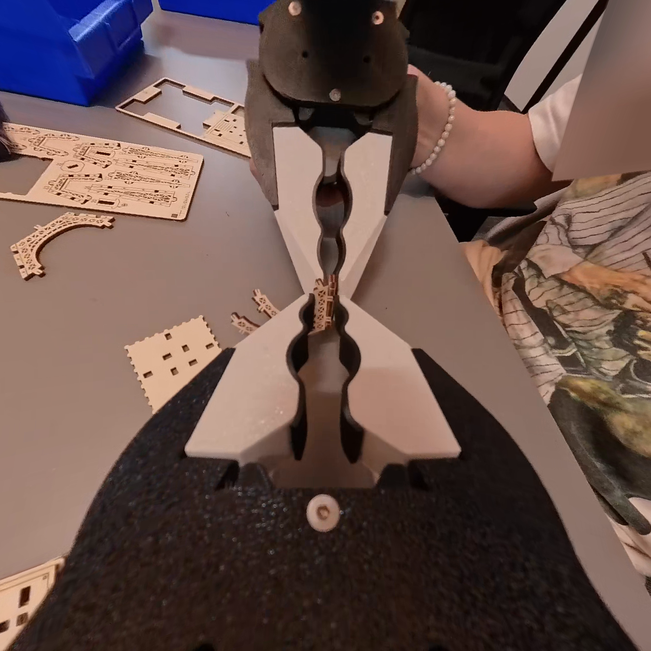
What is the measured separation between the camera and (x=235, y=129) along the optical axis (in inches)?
11.60

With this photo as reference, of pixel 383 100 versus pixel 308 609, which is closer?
pixel 308 609

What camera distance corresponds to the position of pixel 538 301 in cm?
24.9

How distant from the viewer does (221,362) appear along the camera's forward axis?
0.09 m

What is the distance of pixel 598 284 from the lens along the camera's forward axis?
8.83 inches

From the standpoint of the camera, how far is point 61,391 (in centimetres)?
14.7

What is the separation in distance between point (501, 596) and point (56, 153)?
360 mm

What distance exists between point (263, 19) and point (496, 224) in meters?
0.45

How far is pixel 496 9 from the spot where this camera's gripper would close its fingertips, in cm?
113.8

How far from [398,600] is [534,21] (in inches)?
49.97

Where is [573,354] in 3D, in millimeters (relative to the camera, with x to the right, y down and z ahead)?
(202, 24, 222)

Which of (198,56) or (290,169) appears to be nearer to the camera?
(290,169)

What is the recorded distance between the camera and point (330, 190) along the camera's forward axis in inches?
7.68

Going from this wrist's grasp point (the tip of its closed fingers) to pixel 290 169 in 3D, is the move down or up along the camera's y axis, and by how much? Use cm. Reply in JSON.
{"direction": "up", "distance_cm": 6.7}

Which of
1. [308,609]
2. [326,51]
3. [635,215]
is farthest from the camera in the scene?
[635,215]

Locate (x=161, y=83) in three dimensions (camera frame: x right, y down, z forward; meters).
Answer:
(-0.188, -0.278, 0.314)

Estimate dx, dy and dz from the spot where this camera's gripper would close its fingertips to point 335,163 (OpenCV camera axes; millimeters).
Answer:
(6, -88, 21)

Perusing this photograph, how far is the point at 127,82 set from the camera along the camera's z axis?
0.989 ft

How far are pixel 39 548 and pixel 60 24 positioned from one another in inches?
13.95

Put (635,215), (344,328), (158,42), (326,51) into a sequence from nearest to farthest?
(344,328), (326,51), (635,215), (158,42)

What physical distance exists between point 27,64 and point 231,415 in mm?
378

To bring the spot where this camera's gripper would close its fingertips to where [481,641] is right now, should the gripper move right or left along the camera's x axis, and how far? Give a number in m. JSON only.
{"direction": "right", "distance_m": 0.021}

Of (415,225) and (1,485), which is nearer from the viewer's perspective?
(1,485)

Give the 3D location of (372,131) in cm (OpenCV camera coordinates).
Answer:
(2.5, -10.3, 14.4)

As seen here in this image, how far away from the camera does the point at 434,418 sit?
72 millimetres

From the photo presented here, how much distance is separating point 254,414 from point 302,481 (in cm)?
9.8

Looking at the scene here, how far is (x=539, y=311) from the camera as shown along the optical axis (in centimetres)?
24.7
